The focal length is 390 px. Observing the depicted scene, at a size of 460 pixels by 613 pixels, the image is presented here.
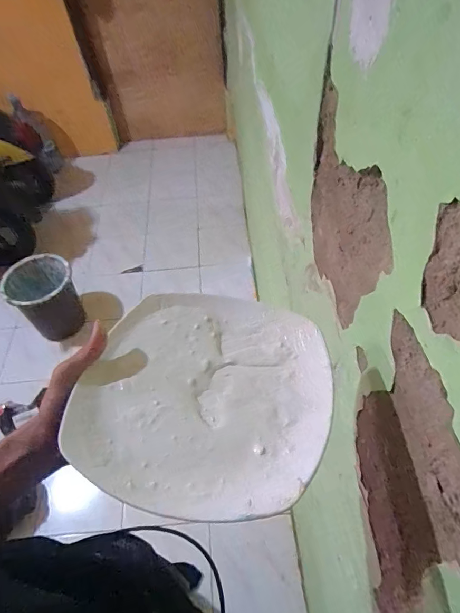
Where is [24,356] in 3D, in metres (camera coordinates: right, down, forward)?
(-1.005, 0.243, 1.922)

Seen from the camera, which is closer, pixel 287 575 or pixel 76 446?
pixel 76 446

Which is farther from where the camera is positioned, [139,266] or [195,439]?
[139,266]

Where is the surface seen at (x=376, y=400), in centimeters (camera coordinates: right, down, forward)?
(16.9, 10.8, 45.4)

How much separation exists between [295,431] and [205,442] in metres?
0.079

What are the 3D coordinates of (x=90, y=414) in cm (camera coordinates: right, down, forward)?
(-12.6, 9.8, 35.6)

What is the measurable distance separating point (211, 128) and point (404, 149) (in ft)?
8.627

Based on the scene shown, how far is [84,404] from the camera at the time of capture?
363mm

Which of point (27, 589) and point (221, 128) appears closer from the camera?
point (27, 589)

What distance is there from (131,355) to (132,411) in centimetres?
6.5

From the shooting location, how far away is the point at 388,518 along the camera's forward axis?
45.2cm

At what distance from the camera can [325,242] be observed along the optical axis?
59.4 centimetres

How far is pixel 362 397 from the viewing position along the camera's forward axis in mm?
494

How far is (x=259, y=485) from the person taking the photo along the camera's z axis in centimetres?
30.9

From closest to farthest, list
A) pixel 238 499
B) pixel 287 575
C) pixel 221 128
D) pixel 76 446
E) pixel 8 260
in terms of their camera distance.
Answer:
pixel 238 499 < pixel 76 446 < pixel 287 575 < pixel 8 260 < pixel 221 128

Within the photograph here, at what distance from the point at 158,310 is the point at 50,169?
8.288ft

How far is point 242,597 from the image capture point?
118.8 cm

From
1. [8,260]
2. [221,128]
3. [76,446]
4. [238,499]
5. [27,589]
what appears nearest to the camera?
[238,499]

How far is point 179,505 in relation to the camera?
0.301 metres

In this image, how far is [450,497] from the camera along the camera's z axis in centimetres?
31.5

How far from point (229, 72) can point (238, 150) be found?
67.3 cm

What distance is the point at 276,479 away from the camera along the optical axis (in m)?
0.311

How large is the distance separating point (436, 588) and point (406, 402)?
159mm
